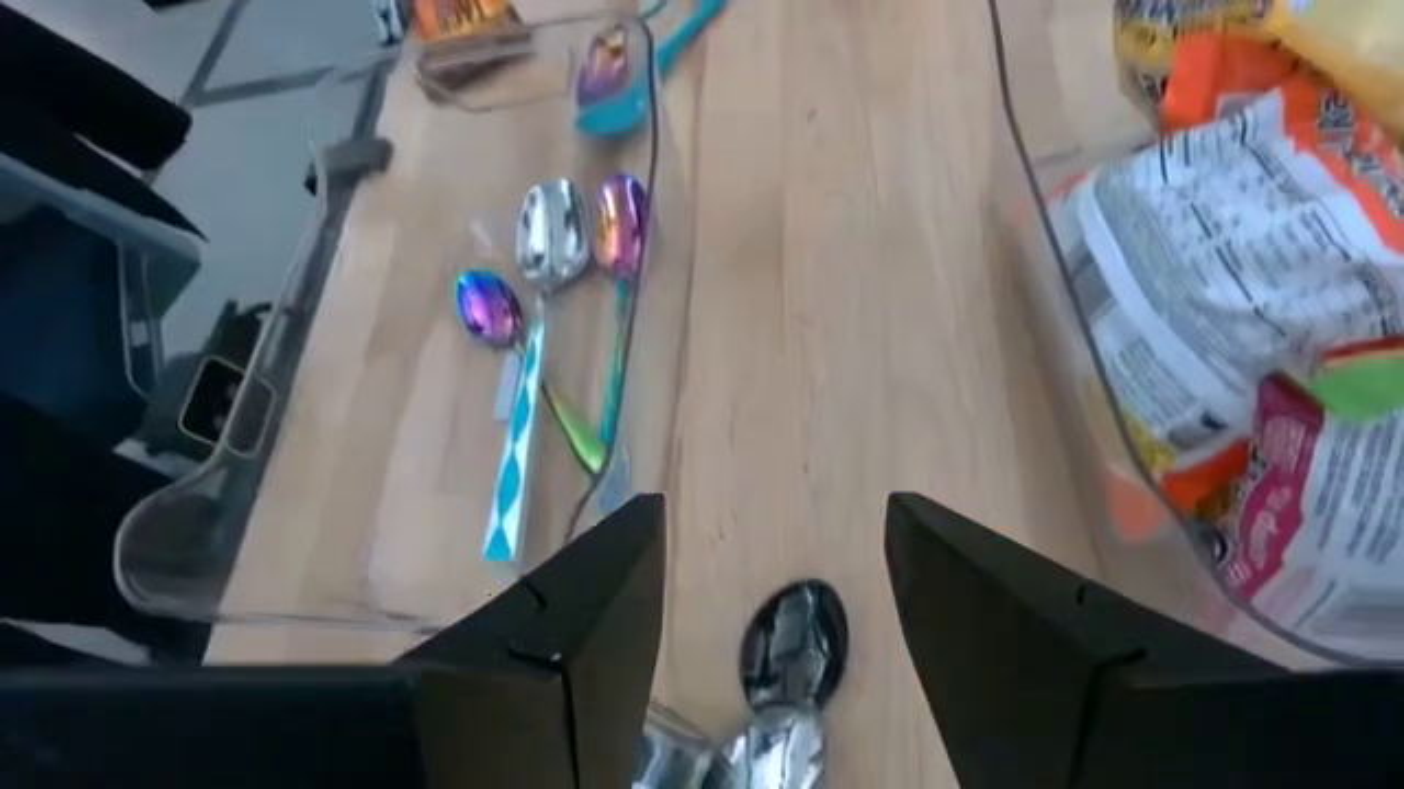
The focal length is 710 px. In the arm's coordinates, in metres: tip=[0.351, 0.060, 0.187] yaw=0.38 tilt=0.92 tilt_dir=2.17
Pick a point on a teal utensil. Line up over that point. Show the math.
Teal utensil: at (610, 117)
Spot straight below the gripper: (866, 689)
Offset right in the picture ≈ -0.110 m
Offset up in the picture ≈ 0.314 m
Picture right, in the arm's axes = (cos(yaw), sin(yaw)) = (cos(0.38), sin(0.38)) = (0.929, 0.371)
Picture up, in the arm's axes = (-sin(yaw), cos(yaw)) = (-0.371, 0.929)
Move = offset right × picture right + offset up × picture up = -0.110 × (0.929, 0.371) + 0.314 × (-0.371, 0.929) = (-0.219, 0.251) m
Goal = tip + move = (0.351, 0.060) + (-0.219, 0.251) = (0.132, 0.311) m
Length of the move = √((-0.219)² + 0.251²) = 0.333 m
Already lined up (within 0.02 m)? 0.333 ≥ 0.02, so no
